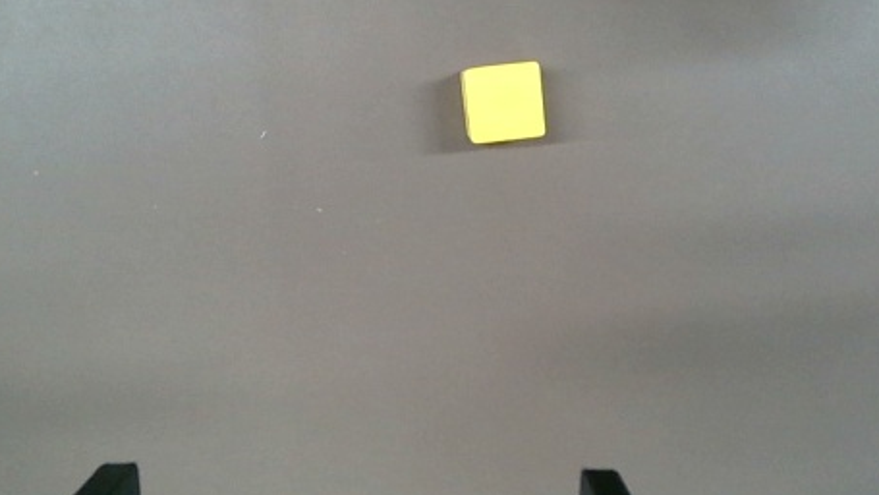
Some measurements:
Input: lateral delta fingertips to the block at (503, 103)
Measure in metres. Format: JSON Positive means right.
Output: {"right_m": 0.071}
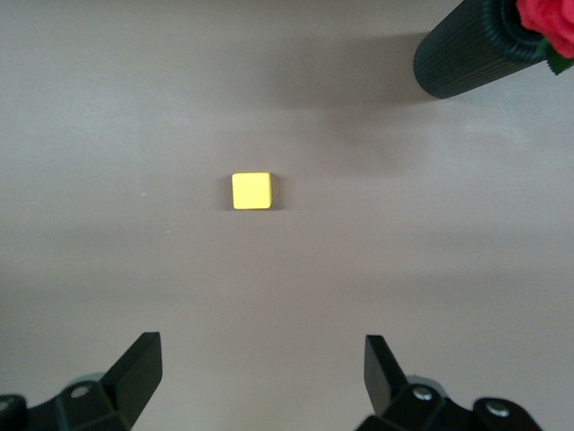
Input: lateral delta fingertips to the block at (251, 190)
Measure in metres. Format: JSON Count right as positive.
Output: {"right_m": -0.038}
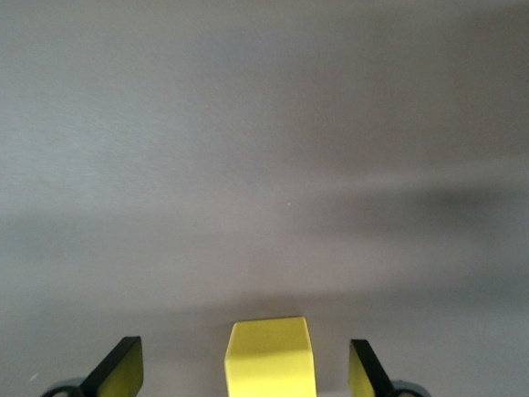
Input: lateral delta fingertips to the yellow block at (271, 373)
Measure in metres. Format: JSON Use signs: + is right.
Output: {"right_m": 0.011}
